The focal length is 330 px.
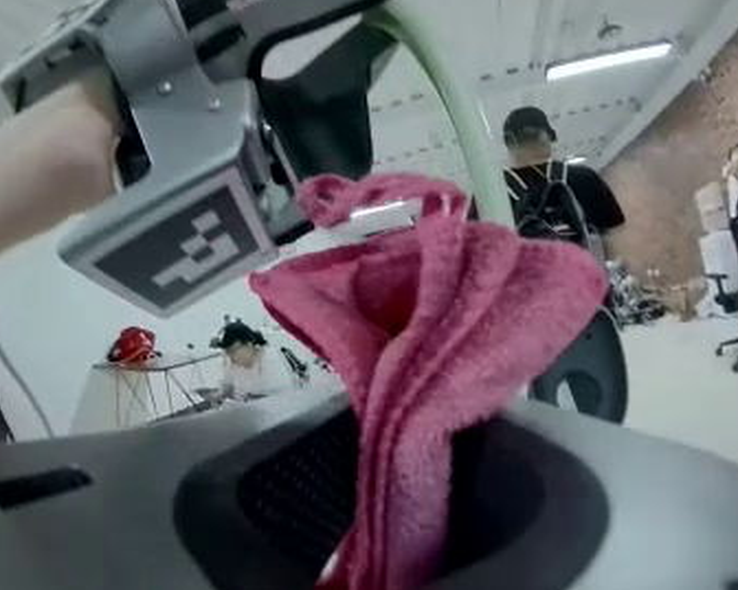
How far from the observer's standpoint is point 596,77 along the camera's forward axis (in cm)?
271.6

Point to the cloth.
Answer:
(438, 312)

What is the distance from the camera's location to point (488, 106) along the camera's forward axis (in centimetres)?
331.0

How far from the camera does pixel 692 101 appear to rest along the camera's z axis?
6.991 feet

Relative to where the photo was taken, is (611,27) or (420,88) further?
(420,88)

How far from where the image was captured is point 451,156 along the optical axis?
492.8 cm

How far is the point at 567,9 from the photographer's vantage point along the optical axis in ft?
5.643

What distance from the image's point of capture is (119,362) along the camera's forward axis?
94.38 inches

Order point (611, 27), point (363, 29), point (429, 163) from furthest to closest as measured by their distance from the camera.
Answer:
point (429, 163) → point (611, 27) → point (363, 29)

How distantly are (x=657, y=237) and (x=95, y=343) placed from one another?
670.4cm

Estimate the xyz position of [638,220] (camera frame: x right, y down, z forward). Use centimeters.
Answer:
(427.3, -100.4, 424.7)

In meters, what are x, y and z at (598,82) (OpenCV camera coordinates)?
(2.695, -2.373, 2.817)

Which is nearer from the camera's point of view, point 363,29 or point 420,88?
point 363,29

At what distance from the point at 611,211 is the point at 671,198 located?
371.5 centimetres

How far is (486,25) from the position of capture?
194.5 centimetres

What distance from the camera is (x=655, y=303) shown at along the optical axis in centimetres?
335.5

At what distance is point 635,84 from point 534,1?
2.462 metres

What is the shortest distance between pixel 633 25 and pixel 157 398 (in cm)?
556.9
